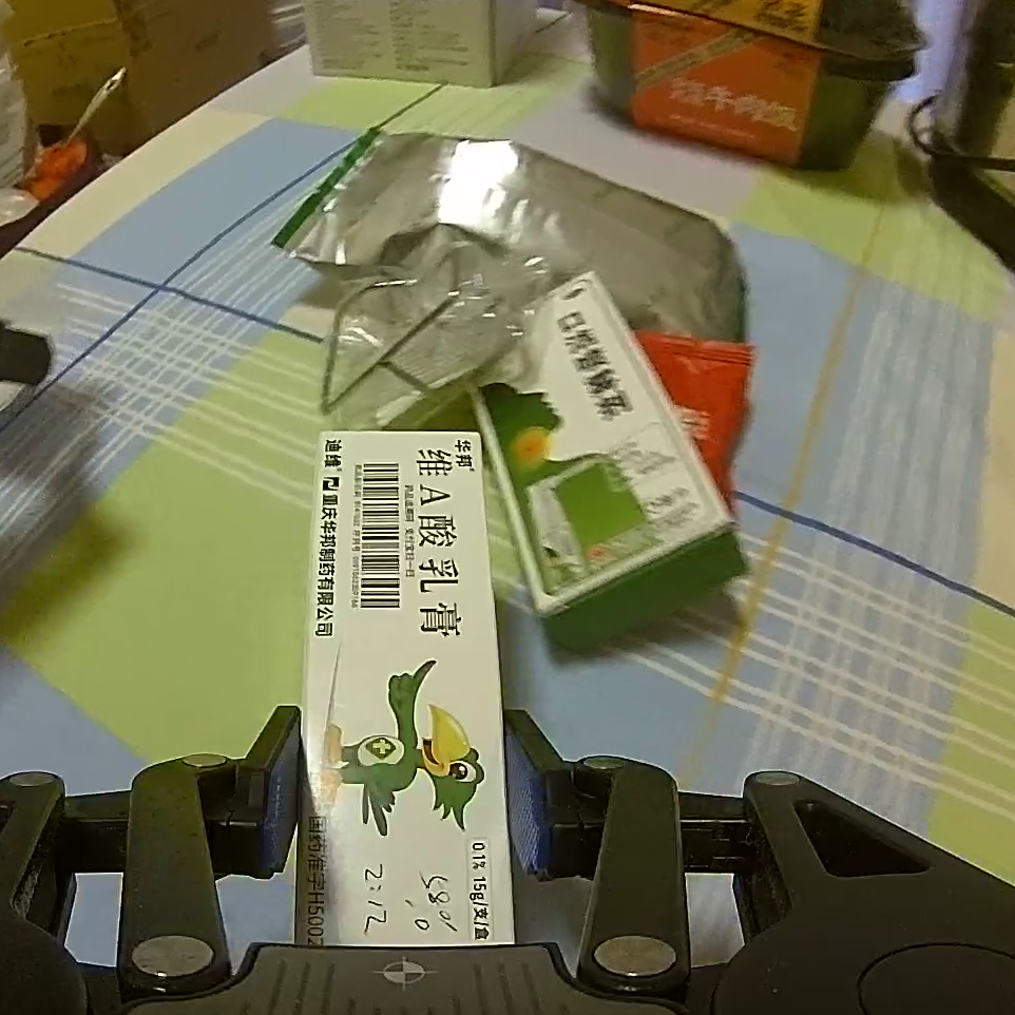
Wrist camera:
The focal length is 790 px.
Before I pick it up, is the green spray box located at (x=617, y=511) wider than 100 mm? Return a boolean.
false
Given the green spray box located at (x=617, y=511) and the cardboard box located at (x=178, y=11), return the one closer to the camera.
the green spray box
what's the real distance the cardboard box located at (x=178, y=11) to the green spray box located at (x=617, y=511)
approx. 1154 mm
